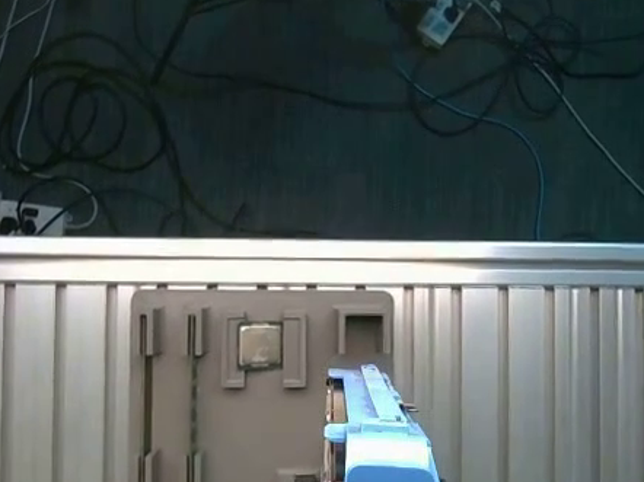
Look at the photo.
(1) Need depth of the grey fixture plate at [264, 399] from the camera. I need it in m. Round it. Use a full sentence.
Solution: Along the camera's viewing axis, the grey fixture plate at [264, 399] is 0.45 m out.
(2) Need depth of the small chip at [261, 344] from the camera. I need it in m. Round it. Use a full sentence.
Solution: Along the camera's viewing axis, the small chip at [261, 344] is 0.45 m out.
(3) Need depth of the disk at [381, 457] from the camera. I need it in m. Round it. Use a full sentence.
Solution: Along the camera's viewing axis, the disk at [381, 457] is 0.11 m out.
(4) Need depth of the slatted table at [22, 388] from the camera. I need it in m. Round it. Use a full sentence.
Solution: Along the camera's viewing axis, the slatted table at [22, 388] is 0.45 m out.
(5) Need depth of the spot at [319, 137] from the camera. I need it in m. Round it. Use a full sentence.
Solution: Along the camera's viewing axis, the spot at [319, 137] is 1.33 m out.
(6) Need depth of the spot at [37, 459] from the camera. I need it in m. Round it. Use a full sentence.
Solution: Along the camera's viewing axis, the spot at [37, 459] is 0.45 m out.
